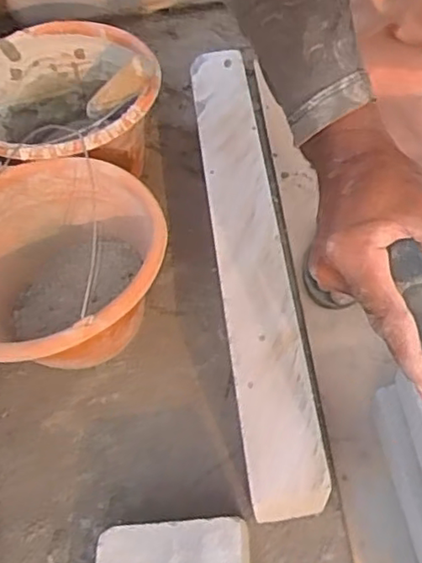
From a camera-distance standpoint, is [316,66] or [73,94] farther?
[73,94]

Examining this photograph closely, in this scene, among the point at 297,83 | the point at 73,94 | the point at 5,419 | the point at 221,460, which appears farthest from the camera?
the point at 73,94

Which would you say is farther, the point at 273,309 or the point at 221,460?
the point at 221,460

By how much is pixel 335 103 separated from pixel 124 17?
0.884m

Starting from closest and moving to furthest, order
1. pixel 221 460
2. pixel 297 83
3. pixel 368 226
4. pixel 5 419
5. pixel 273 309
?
1. pixel 368 226
2. pixel 297 83
3. pixel 273 309
4. pixel 221 460
5. pixel 5 419

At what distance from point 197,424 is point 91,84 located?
535 millimetres

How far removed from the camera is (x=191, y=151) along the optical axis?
0.989m

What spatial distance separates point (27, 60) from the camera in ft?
2.989

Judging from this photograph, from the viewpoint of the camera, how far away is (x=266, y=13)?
340 millimetres

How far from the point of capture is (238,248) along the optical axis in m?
0.703

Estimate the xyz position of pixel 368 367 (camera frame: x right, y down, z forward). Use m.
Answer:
(0.196, 0.105, 0.749)

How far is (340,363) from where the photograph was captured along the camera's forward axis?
0.741 m

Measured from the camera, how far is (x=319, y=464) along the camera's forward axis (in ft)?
1.904

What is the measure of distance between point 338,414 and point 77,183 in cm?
42.3

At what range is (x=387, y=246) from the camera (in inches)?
12.09

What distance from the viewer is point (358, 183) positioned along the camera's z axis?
315 millimetres

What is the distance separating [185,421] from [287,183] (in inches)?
14.71

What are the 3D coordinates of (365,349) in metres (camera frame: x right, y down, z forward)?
(0.194, 0.085, 0.756)

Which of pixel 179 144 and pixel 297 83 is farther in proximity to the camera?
pixel 179 144

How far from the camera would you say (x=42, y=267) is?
32.54 inches

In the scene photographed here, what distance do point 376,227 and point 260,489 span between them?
1.157 feet

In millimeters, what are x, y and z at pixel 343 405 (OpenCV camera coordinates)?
(159, 146, 726)

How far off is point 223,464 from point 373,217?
1.617 feet
